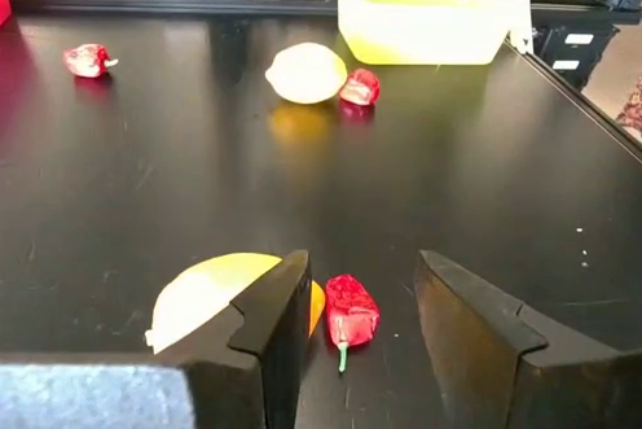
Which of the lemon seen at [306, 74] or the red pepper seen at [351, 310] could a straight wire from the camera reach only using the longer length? the lemon
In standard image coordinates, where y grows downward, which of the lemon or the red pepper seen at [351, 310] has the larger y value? the red pepper
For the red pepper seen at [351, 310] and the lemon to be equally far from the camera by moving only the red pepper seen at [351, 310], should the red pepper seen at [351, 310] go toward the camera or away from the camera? away from the camera
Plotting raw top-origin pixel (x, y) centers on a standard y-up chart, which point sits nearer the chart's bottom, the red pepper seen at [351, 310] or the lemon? the lemon
